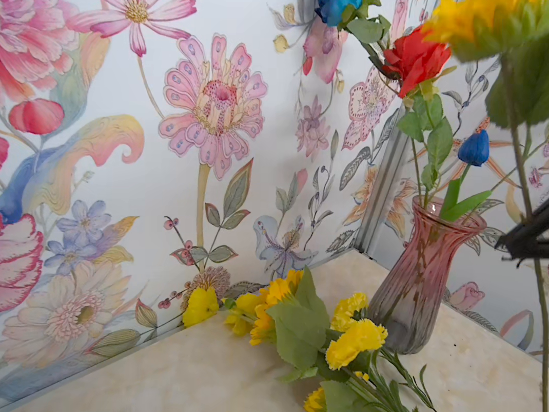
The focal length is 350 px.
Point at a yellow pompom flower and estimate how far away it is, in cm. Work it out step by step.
Location: (364, 336)
Edge pixels: (326, 357), (382, 327)
Apparent size = sqrt((382 - 326)^2 + (357 - 327)^2) = 64 px
Real size ≈ 6.8 cm
Distance from the camera = focal length * real size / apparent size = 350 * 6.8 / 64 = 37.2 cm
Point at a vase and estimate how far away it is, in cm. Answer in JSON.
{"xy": [405, 304], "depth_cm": 51.9}
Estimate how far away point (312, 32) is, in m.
0.455
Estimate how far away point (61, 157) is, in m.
0.309
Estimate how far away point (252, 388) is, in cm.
43.9
